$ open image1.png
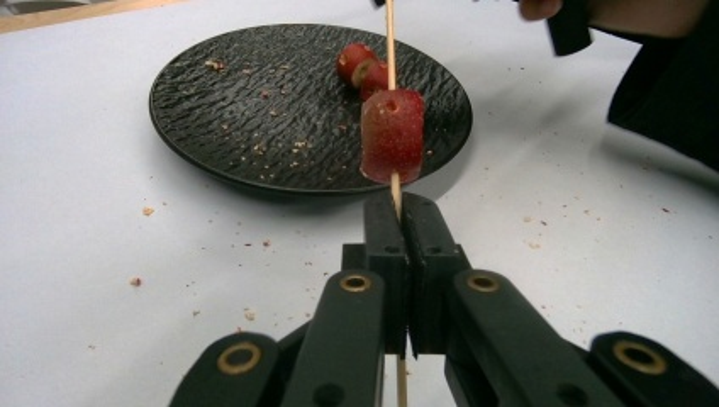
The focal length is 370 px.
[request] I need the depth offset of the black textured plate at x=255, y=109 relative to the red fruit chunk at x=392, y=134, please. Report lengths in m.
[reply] The black textured plate at x=255, y=109 is 0.144 m farther back.
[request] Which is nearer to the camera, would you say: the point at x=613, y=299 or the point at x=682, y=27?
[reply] The point at x=613, y=299 is nearer.
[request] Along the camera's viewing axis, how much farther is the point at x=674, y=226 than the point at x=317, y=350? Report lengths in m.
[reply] Something like 0.166 m.
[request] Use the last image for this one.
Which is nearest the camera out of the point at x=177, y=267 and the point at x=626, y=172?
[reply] Closer: the point at x=177, y=267
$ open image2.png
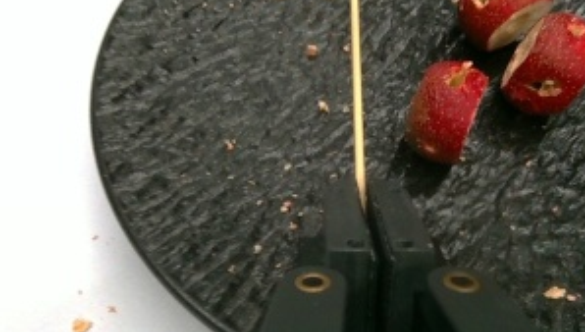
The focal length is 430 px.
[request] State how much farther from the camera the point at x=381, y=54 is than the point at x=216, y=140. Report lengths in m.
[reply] Something like 0.024 m.
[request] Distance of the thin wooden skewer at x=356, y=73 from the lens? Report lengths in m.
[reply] 0.150 m from the camera.
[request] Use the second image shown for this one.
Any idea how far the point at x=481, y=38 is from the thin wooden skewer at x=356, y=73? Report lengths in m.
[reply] Just about 0.046 m.
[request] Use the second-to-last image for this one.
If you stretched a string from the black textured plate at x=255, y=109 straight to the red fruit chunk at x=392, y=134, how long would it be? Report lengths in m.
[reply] They're about 0.169 m apart.
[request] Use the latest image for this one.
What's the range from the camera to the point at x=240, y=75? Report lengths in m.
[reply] 0.148 m.
